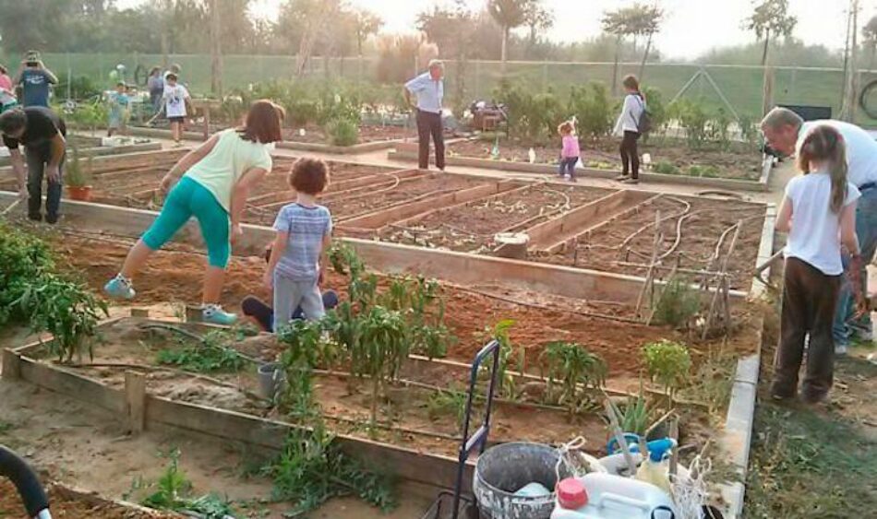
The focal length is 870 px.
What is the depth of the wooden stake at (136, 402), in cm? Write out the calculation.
Endpoints: (135, 371), (135, 433)
Real size ~ 30.3 cm
Size in the image = 433 - 371 = 62 px
Depth = focal length * real size / size in the image = 870 * 30.3 / 62 = 425.2 cm
